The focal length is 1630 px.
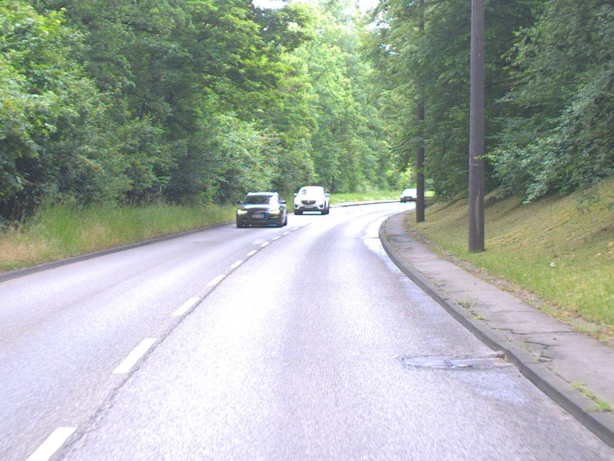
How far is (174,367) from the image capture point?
14090mm

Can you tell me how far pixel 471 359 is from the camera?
14954mm

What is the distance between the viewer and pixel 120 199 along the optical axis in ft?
164

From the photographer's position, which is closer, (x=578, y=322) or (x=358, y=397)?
(x=358, y=397)

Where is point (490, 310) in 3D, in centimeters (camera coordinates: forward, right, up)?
(1972, 222, -96)

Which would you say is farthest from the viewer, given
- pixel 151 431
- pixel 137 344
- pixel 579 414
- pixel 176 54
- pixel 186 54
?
pixel 176 54

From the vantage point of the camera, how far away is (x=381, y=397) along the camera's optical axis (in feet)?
39.8

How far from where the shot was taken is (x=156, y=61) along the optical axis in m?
60.6

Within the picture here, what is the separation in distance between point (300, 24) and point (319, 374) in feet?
178

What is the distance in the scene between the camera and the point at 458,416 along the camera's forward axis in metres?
11.2

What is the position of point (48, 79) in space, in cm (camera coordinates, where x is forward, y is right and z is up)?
(3435, -546, 315)

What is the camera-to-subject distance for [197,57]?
61.6 metres

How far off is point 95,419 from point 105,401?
103 cm

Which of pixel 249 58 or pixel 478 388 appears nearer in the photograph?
pixel 478 388

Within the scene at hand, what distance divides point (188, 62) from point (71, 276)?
37.5 m

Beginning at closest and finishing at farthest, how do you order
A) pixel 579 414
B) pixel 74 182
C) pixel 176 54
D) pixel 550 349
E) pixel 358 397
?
pixel 579 414, pixel 358 397, pixel 550 349, pixel 74 182, pixel 176 54

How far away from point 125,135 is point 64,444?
3881cm

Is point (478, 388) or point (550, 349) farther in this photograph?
point (550, 349)

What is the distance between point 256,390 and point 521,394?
2.02 meters

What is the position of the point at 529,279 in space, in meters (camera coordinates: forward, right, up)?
(24.19, 3.28, -0.72)

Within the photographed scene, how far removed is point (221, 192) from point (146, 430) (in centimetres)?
6325

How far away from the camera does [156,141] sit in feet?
185

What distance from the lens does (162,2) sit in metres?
46.2
